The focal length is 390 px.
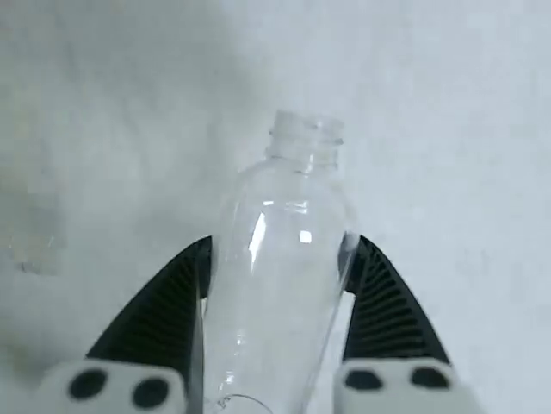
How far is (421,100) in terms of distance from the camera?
170 millimetres

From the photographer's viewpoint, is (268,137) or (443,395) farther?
(268,137)

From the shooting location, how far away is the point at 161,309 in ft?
0.320

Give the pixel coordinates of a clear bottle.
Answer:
(277, 224)

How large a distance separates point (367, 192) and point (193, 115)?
8.8cm

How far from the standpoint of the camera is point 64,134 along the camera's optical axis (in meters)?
0.176

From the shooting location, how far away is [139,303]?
9.7 cm

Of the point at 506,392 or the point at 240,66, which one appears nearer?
the point at 240,66

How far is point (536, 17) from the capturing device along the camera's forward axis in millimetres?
159

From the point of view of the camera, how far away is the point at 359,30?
16.0 cm

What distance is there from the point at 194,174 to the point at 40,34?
0.084m

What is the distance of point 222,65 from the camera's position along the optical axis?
0.165 metres

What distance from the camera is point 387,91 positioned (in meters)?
0.169

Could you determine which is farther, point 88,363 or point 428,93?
point 428,93

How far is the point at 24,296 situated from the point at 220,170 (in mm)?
131

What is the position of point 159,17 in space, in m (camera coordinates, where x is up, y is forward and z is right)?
(0.077, 0.159, -0.050)

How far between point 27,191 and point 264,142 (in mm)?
117

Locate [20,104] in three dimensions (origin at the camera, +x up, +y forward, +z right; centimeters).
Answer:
(4.5, 17.1, -11.6)
